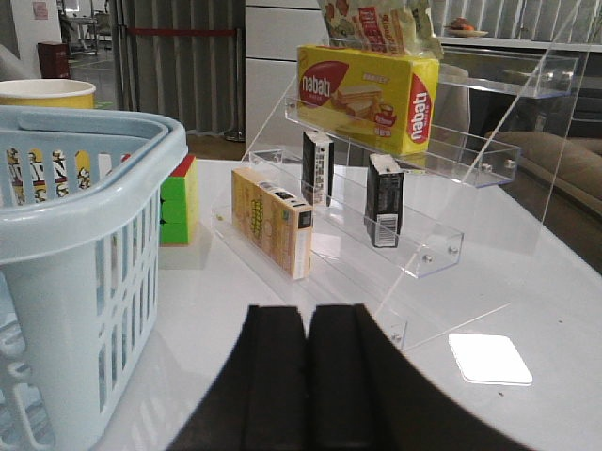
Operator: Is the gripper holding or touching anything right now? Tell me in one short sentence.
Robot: The dark gripper at the bottom doesn't appear to be holding anything.
Operator: I want to know how far the tan box at (272, 220) is from the camera. (in inches) Reply in plain English.
Robot: Approximately 20.2 inches.
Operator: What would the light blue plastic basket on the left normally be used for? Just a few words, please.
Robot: Holding or carrying items
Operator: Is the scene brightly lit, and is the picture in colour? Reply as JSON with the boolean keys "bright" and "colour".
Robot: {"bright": true, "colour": true}
Operator: hey which is further back, pixel (40, 153) or the yellow nabati box at (367, 89)
Reply in plain English.
Robot: The yellow nabati box at (367, 89), by depth.
Operator: Range to pixel (540, 342) (inches)? Reply in plain English.
Robot: It's 17.2 inches away.
Operator: Who's closer to the camera, pixel (16, 175) or the spot at (178, 202)? Reply in plain English.
Robot: Pixel (16, 175) is nearer the lens.
